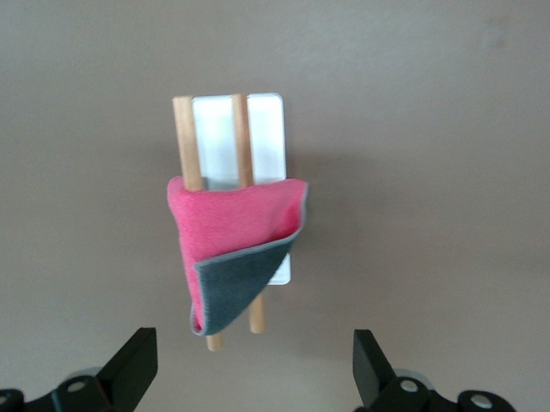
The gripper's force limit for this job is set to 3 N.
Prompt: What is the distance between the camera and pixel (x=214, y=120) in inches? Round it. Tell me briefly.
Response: 15 inches from the camera.

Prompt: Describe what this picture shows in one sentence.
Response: A pink and grey cloth is draped over two wooden sticks and a flat white rectangular object on a plain greyish-beige surface, with two black gripper fingers at the bottom edge.

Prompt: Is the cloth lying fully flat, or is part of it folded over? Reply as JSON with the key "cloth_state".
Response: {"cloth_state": "partly folded over"}

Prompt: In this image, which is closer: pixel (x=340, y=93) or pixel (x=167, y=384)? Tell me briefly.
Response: Going with pixel (x=340, y=93).

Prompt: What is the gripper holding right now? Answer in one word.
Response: Nothing

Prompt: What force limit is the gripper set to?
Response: The gripper's force limit is 3 N.

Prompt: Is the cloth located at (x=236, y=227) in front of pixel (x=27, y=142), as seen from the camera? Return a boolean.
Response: true

